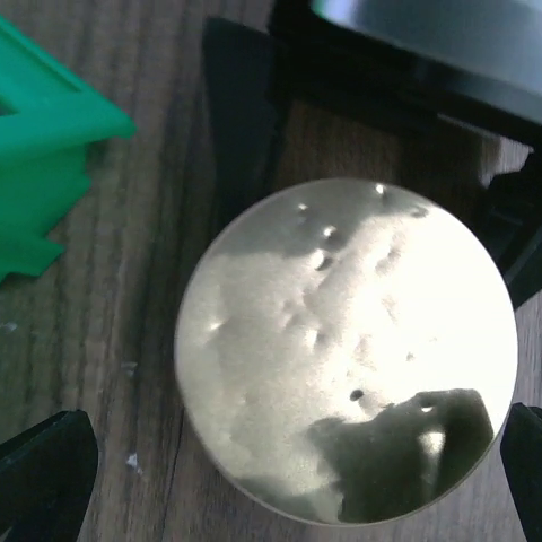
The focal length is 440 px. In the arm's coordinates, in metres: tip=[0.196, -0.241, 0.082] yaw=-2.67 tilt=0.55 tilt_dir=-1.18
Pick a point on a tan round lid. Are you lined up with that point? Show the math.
Tan round lid: pixel (346, 355)
Going straight down, the gripper lands at: (298, 428)
Error right in the picture ≈ 0.012 m
Error up in the picture ≈ 0.016 m
Picture right, in the arm's axes = (cos(yaw), sin(yaw)) = (cos(-2.67), sin(-2.67)) = (-0.891, -0.454)
Picture up, in the arm's axes = (-sin(yaw), cos(yaw)) = (0.454, -0.891)
Move = error right · picture right + error up · picture up = 0.012 · (-0.891, -0.454) + 0.016 · (0.454, -0.891) = (-0.003, -0.020) m
Goal = tip + move = (0.196, -0.241) + (-0.003, -0.020) = (0.193, -0.261) m
Distance to move = √((-0.003)² + (-0.020)²) = 0.02022 m
Lined up (within 0.02 m)? 0.02022 ≥ 0.02, so no
